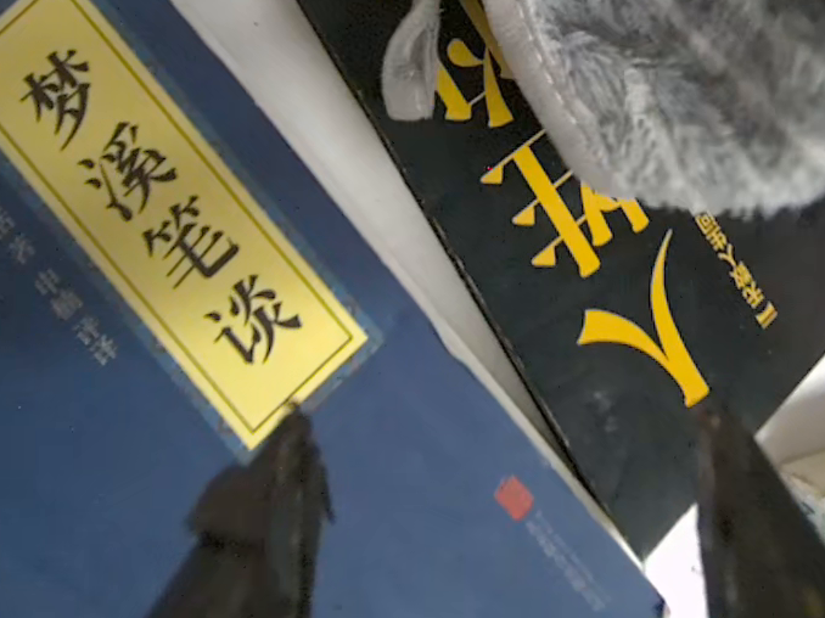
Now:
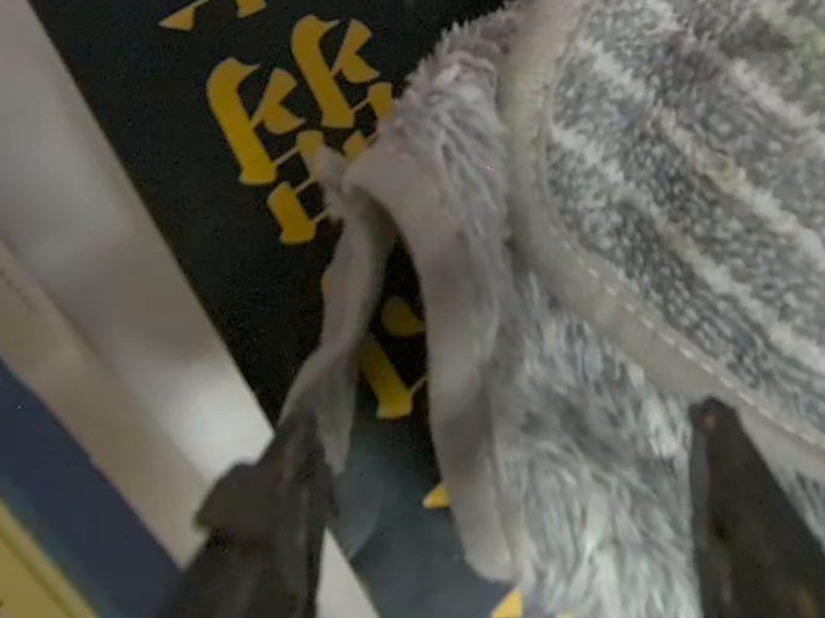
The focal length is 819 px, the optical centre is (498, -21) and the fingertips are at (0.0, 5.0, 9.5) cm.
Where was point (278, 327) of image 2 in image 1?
[372, 48]
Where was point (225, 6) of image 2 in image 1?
out of view
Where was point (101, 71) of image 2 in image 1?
out of view
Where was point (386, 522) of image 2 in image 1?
[453, 191]
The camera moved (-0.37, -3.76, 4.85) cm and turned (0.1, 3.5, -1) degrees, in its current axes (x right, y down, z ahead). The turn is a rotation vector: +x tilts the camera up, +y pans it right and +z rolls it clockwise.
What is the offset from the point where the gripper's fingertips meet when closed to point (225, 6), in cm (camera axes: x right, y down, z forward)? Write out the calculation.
Same point in image 1: out of view, so can't triangulate
Depth by eye ≈ 14.1 cm
Right of the camera = (x - centre x) · depth / focal length = (225 - 498) · 14.1 / 819 = -4.7 cm
Down from the camera = (y - centre y) · depth / focal length = (6 - (-21)) · 14.1 / 819 = 0.5 cm
Offset = (right, down, depth) - fingertips = (-4.7, 0.5, 14.1) - (0.0, 5.0, 9.5) = (-4.7, -4.5, 4.6) cm
Is that point where the fingertips would close? no
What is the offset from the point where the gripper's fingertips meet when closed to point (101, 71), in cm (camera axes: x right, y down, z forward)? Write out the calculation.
Same point in image 1: out of view, so can't triangulate
Depth by eye ≈ 13.2 cm
Right of the camera = (x - centre x) · depth / focal length = (101 - 498) · 13.2 / 819 = -6.4 cm
Down from the camera = (y - centre y) · depth / focal length = (71 - (-21)) · 13.2 / 819 = 1.5 cm
Offset = (right, down, depth) - fingertips = (-6.4, 1.5, 13.2) - (0.0, 5.0, 9.5) = (-6.4, -3.5, 3.7) cm
Is that point where the fingertips would close? no
